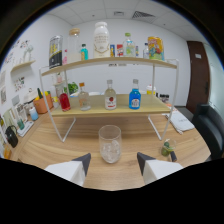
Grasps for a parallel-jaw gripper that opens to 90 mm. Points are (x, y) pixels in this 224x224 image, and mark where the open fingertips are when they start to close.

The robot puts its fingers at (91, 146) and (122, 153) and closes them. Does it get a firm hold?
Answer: No

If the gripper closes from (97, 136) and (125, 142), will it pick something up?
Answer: Yes

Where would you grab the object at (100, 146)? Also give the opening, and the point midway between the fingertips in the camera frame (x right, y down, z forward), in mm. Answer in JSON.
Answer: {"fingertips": [[96, 140], [124, 138]], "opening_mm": 82, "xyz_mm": [-5, 79, 246]}

